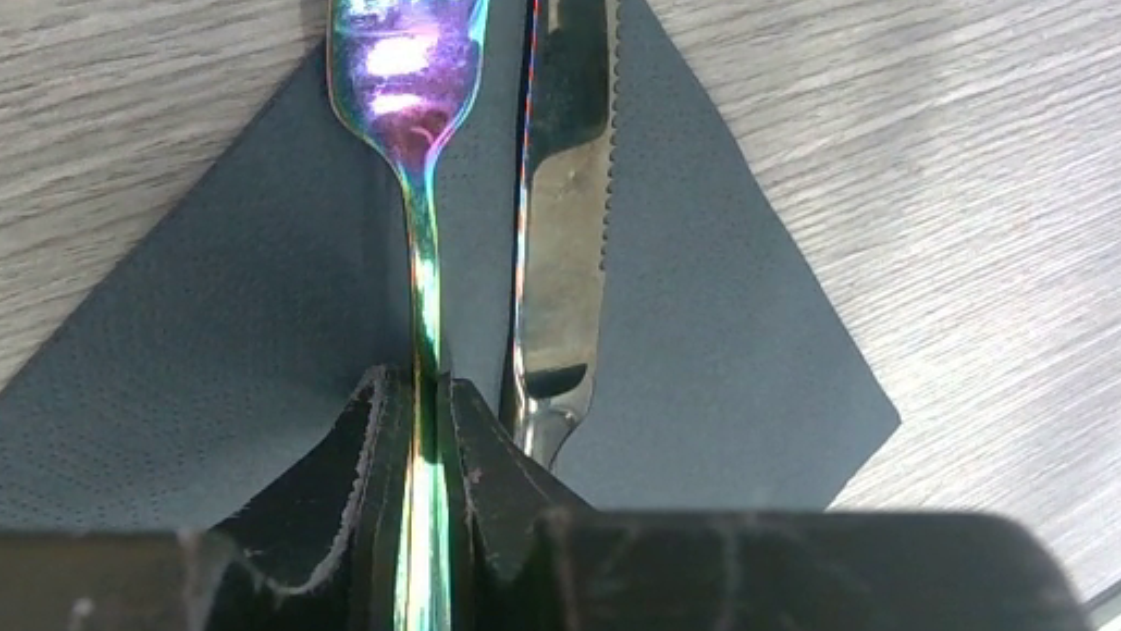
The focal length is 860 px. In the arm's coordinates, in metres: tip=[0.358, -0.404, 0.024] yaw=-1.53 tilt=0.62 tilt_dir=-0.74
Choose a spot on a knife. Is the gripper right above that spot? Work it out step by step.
Knife: at (564, 133)
Going straight down, the gripper lands at: (407, 379)
Offset right in the picture ≈ 0.027 m
Offset up in the picture ≈ 0.043 m
Picture right, in the arm's axes = (cos(yaw), sin(yaw)) = (cos(-1.53), sin(-1.53)) = (0.041, -0.999)
Picture up, in the arm's axes = (-sin(yaw), cos(yaw)) = (0.999, 0.041)
Move = offset right × picture right + offset up × picture up = 0.027 × (0.041, -0.999) + 0.043 × (0.999, 0.041) = (0.044, -0.025) m
Goal = tip + move = (0.358, -0.404) + (0.044, -0.025) = (0.402, -0.429) m
Length of the move = √(0.044² + (-0.025)²) = 0.051 m
Lined up (within 0.02 m)? 0.051 ≥ 0.02, so no
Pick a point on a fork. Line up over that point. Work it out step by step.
Fork: at (423, 90)
Going straight down, the gripper lands at: (407, 379)
Offset right in the picture ≈ -0.001 m
Offset up in the picture ≈ 0.054 m
Picture right, in the arm's axes = (cos(yaw), sin(yaw)) = (cos(-1.53), sin(-1.53)) = (0.041, -0.999)
Picture up, in the arm's axes = (-sin(yaw), cos(yaw)) = (0.999, 0.041)
Move = offset right × picture right + offset up × picture up = -0.001 × (0.041, -0.999) + 0.054 × (0.999, 0.041) = (0.054, 0.003) m
Goal = tip + move = (0.358, -0.404) + (0.054, 0.003) = (0.412, -0.401) m
Length of the move = √(0.054² + 0.003²) = 0.054 m
Lined up before moving (within 0.02 m)? 0.054 ≥ 0.02, so no
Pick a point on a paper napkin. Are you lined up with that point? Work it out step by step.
Paper napkin: at (175, 373)
Going straight down, the gripper lands at: (407, 379)
Offset right in the picture ≈ -0.040 m
Offset up in the picture ≈ 0.012 m
Picture right, in the arm's axes = (cos(yaw), sin(yaw)) = (cos(-1.53), sin(-1.53)) = (0.041, -0.999)
Picture up, in the arm's axes = (-sin(yaw), cos(yaw)) = (0.999, 0.041)
Move = offset right × picture right + offset up × picture up = -0.040 × (0.041, -0.999) + 0.012 × (0.999, 0.041) = (0.010, 0.040) m
Goal = tip + move = (0.358, -0.404) + (0.010, 0.040) = (0.368, -0.364) m
Length of the move = √(0.010² + 0.040²) = 0.041 m
Lined up (within 0.02 m)? 0.041 ≥ 0.02, so no
